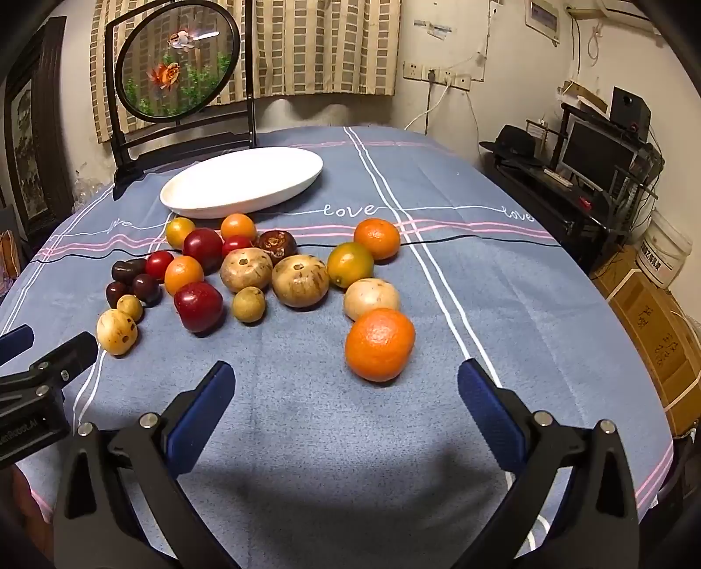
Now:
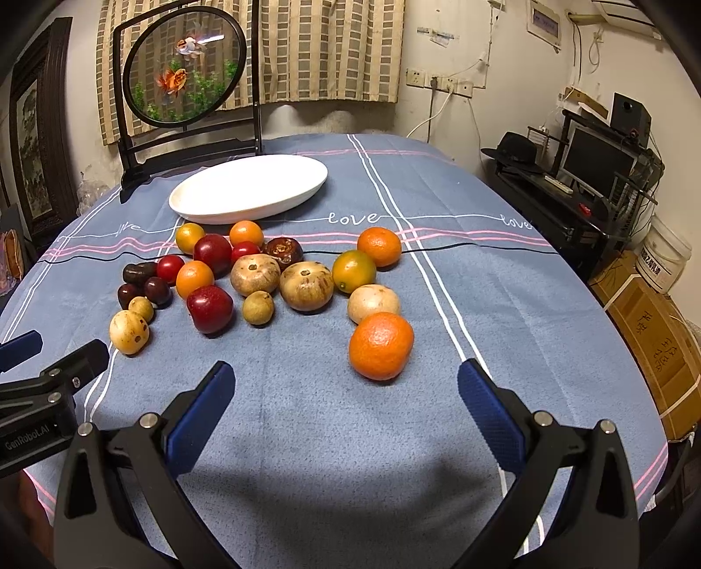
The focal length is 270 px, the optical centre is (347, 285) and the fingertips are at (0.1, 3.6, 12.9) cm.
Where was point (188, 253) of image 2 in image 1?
[177, 249]
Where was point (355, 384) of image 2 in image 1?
[352, 386]
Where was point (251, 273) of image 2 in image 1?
[242, 268]
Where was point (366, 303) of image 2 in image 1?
[364, 298]
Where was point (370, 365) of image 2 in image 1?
[368, 365]
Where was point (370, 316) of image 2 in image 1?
[368, 312]
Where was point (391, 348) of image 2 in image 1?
[390, 346]
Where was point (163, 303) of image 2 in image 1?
[152, 301]
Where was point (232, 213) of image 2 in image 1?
[224, 206]
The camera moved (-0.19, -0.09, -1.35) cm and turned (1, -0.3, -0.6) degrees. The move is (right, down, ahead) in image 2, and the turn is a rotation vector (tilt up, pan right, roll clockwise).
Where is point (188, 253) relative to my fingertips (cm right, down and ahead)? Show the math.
Match in image 1: (177, 249)
Lens distortion: too large to triangulate
Depth ≈ 27.2 cm
Right of the camera ≈ -18.4 cm
Down from the camera ≈ -3.7 cm
Offset = (right, down, depth) - fingertips = (-18.4, -3.7, 27.2) - (0.1, 3.6, 12.9) = (-18.5, -7.3, 14.3) cm
Is that point where the fingertips would close? no
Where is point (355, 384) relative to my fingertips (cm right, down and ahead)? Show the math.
Match in image 1: (352, 386)
Lens distortion: small
Corrected for the turn = (352, 386) rotated by (-1, 0.3, 0.6) degrees = (352, 391)
Shift in y = 391 - 384 = 7 px, too small to triangulate
Depth ≈ 17.5 cm
Right of the camera ≈ 0.6 cm
Down from the camera ≈ 6.8 cm
Offset = (right, down, depth) - fingertips = (0.6, 6.8, 17.5) - (0.1, 3.6, 12.9) = (0.5, 3.2, 4.6) cm
Is that point where the fingertips would close? no
